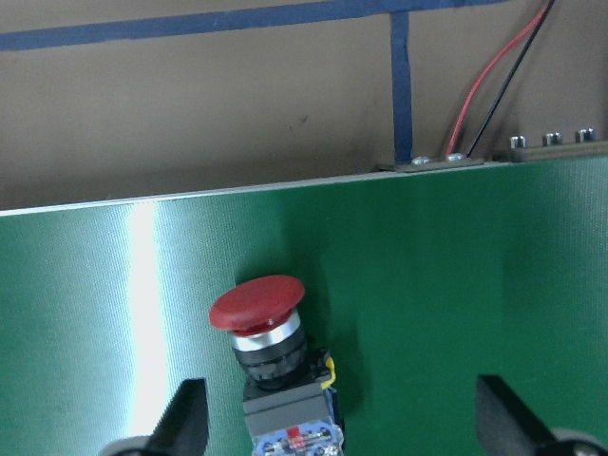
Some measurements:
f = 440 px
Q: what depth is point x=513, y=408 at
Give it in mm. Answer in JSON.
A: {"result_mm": 121}
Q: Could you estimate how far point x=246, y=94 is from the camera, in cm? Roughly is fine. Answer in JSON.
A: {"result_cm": 25}
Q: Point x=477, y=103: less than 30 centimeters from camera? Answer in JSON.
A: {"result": true}
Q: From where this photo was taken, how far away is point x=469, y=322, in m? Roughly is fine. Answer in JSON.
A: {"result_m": 0.19}
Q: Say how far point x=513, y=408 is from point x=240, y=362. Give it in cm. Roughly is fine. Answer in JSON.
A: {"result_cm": 10}
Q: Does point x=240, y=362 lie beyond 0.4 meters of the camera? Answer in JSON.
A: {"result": false}
